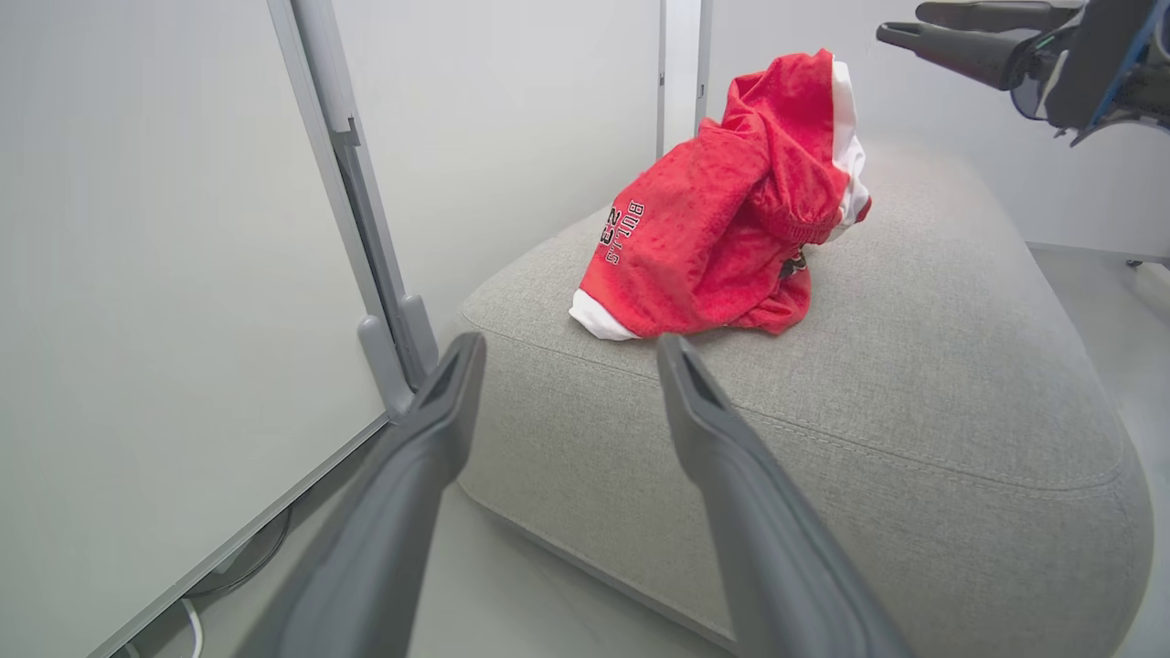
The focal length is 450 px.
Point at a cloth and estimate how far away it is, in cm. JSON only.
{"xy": [753, 190], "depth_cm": 31.6}
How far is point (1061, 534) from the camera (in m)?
0.223
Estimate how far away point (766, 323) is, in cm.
32.5
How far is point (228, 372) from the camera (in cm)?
49.5
